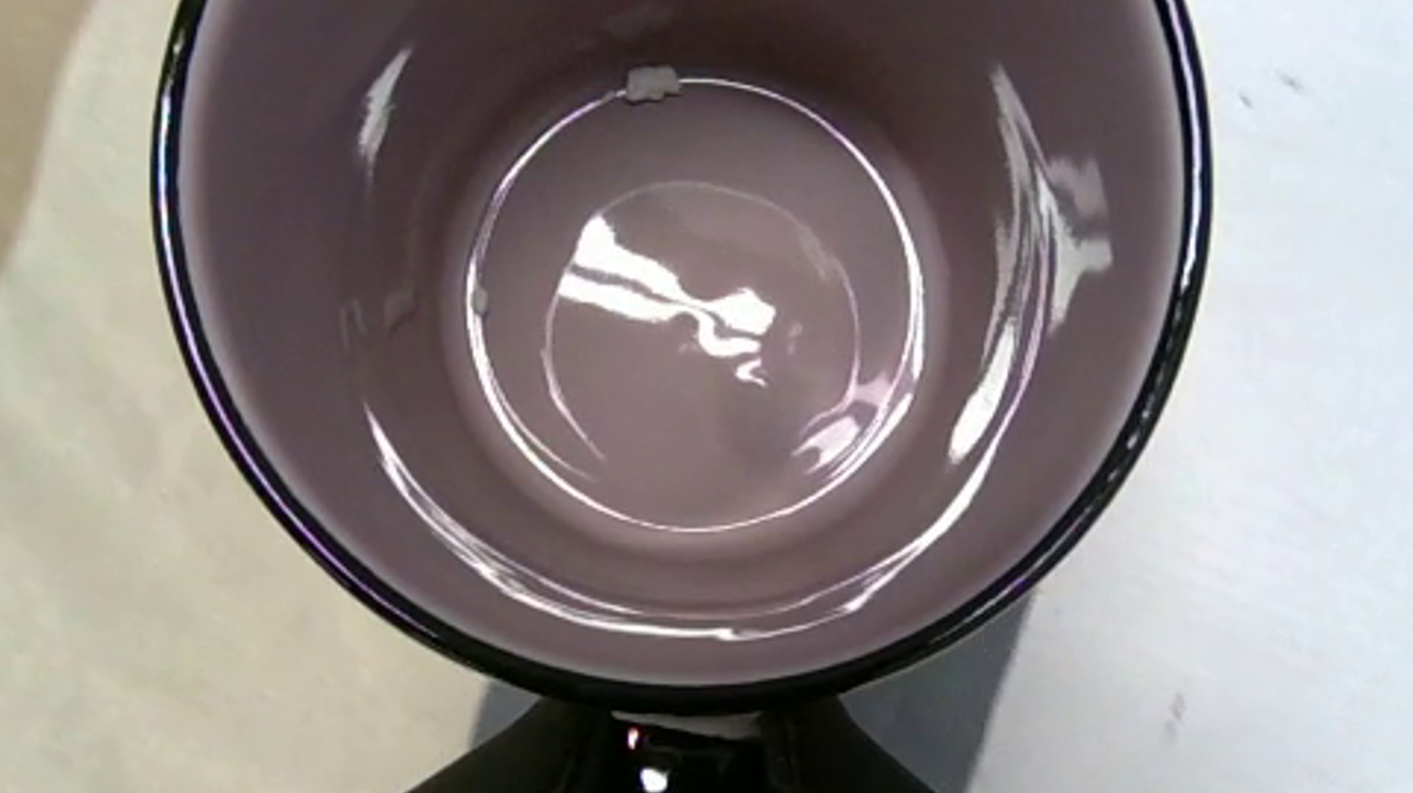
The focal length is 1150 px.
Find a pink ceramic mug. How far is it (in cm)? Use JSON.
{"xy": [680, 198], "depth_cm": 14.1}
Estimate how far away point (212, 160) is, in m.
0.103
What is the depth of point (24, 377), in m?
0.218
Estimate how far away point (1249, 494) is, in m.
0.230
